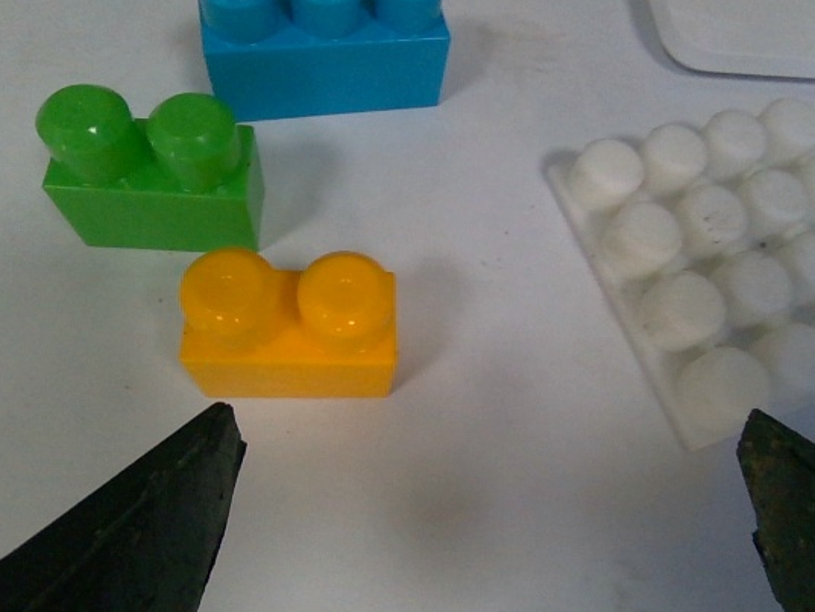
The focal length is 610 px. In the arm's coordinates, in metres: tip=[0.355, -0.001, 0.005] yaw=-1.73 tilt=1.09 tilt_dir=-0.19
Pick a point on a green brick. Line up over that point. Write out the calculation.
Green brick: pixel (149, 170)
Going straight down, the gripper lands at: (423, 556)
Offset right in the image ≈ -0.097 m
Offset up in the image ≈ 0.103 m
Image right, in the arm's axes = (cos(yaw), sin(yaw)) = (cos(-1.73), sin(-1.73)) = (-0.159, -0.987)
Image up, in the arm's axes = (-sin(yaw), cos(yaw)) = (0.987, -0.159)
Move = offset right · image right + offset up · image up = -0.097 · (-0.159, -0.987) + 0.103 · (0.987, -0.159) = (0.117, 0.079) m
Target = tip + move = (0.355, -0.001) + (0.117, 0.079) = (0.472, 0.078) m
Distance to move = √(0.117² + 0.079²) = 0.141 m
Lined up to begin with (within 0.02 m)? 0.141 ≥ 0.02, so no
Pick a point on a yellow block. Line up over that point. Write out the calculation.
Yellow block: pixel (290, 324)
Going straight down, the gripper lands at: (423, 556)
Offset right in the image ≈ -0.045 m
Offset up in the image ≈ 0.052 m
Image right, in the arm's axes = (cos(yaw), sin(yaw)) = (cos(-1.73), sin(-1.73)) = (-0.159, -0.987)
Image up, in the arm's axes = (-sin(yaw), cos(yaw)) = (0.987, -0.159)
Move = offset right · image right + offset up · image up = -0.045 · (-0.159, -0.987) + 0.052 · (0.987, -0.159) = (0.058, 0.036) m
Target = tip + move = (0.355, -0.001) + (0.058, 0.036) = (0.413, 0.035) m
Distance to move = √(0.058² + 0.036²) = 0.068 m
Lined up to begin with (within 0.02 m)? 0.068 ≥ 0.02, so no
